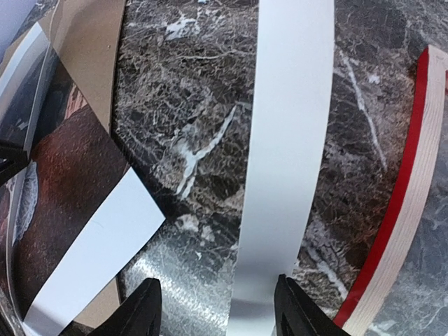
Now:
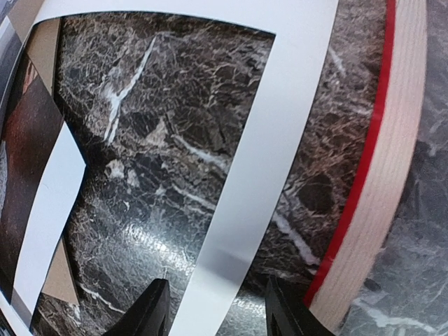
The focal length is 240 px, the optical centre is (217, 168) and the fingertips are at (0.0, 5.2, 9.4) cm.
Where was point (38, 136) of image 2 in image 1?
[90, 171]
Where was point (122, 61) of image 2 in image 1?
[198, 121]
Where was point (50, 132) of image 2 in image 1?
[109, 172]
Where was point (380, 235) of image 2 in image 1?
[389, 284]
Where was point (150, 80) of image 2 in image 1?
[231, 148]
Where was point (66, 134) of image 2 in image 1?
[133, 180]
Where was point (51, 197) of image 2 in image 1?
[106, 238]
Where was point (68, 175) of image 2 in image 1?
[134, 221]
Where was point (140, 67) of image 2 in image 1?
[219, 132]
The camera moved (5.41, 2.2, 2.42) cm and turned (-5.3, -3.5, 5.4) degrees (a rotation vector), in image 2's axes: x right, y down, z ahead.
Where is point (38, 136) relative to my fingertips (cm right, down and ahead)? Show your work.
Same point in image 1: (90, 171)
Lens distortion: too large to triangulate
Estimated depth ~ 15.9 cm
Right of the camera ~ -14.8 cm
Down from the camera ~ -2.7 cm
From the fingertips = (right, down, depth) - fingertips = (-14.8, -2.7, 15.9) - (0.0, 5.2, 9.4) = (-14.8, -7.9, 6.5) cm
Between the fingers? no
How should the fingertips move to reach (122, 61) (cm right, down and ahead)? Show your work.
Same point in image 1: (198, 121)
Lens distortion: too large to triangulate
Estimated depth ~ 13.5 cm
Right of the camera ~ -6.1 cm
Down from the camera ~ -6.8 cm
From the fingertips = (right, down, depth) - fingertips = (-6.1, -6.8, 13.5) - (0.0, 5.2, 9.4) = (-6.1, -12.0, 4.1) cm
Between the fingers? no
